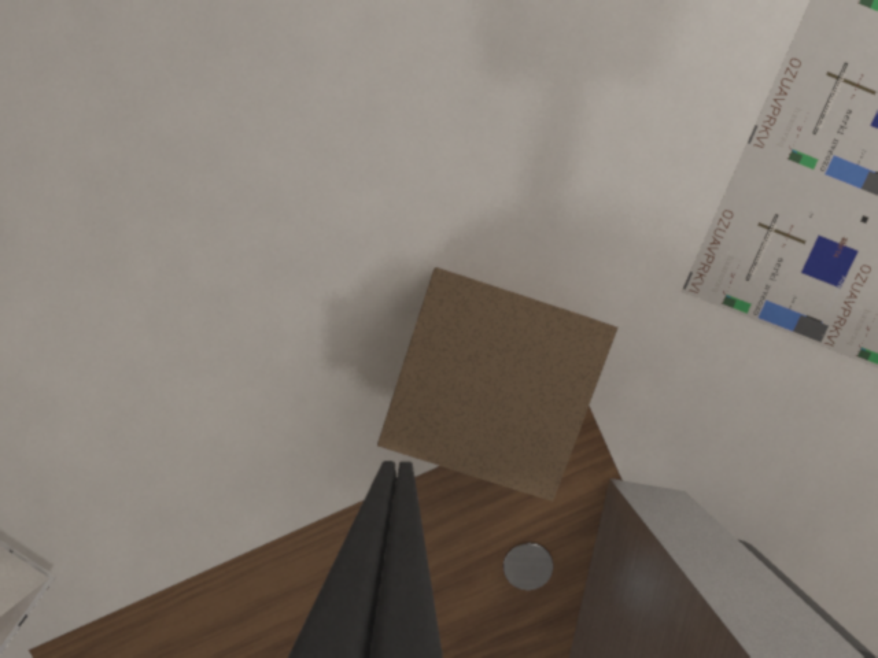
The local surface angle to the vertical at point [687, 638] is 0 deg.
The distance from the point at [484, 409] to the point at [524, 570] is 8.8 centimetres.
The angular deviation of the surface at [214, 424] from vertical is 90 deg.
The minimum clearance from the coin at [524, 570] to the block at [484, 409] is 3.4 centimetres.
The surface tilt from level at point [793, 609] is 90 deg.
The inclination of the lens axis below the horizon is 83 deg.
